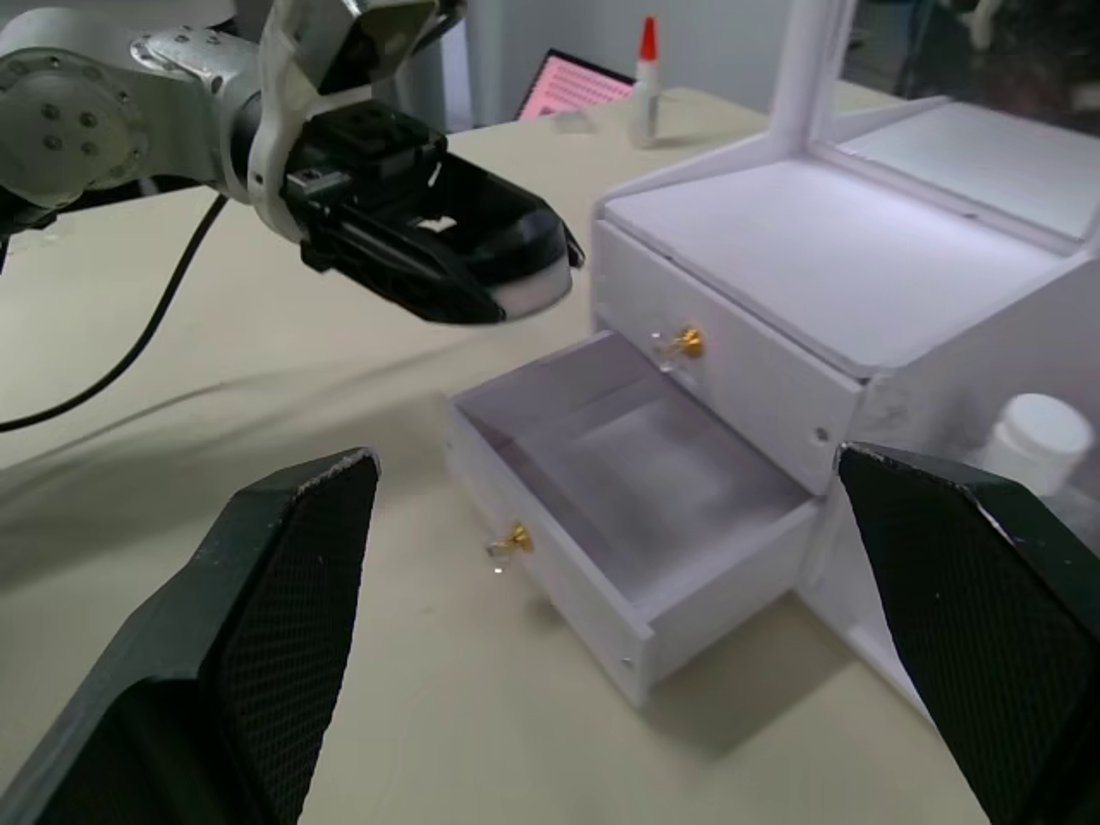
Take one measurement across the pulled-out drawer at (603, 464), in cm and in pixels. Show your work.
Real span ≈ 14.8 cm
Opposite edges: (520, 370), (741, 621)
Apparent span = √((741 - 520)² + (621 - 370)²) = 334 px
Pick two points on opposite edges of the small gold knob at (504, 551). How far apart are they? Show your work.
Real span ≈ 1.8 cm
Opposite edges: (492, 561), (528, 534)
Apparent span = √((528 - 492)² + (561 - 534)²) = 45 px
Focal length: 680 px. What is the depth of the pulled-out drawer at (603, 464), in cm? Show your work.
Depth = focal length × real span / apparent span = 680 × 14.8 / 334 = 30.1 cm
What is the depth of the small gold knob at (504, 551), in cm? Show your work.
Depth = focal length × real span / apparent span = 680 × 1.8 / 45 = 27.2 cm
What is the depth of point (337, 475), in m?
0.087
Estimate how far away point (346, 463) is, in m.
0.091
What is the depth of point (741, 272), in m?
0.263
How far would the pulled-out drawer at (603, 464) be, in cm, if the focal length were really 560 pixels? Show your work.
Depth = focal length × real span / apparent span = 560 × 14.8 / 334 = 24.8 cm
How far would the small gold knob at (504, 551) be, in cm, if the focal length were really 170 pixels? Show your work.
Depth = focal length × real span / apparent span = 170 × 1.8 / 45 = 6.8 cm
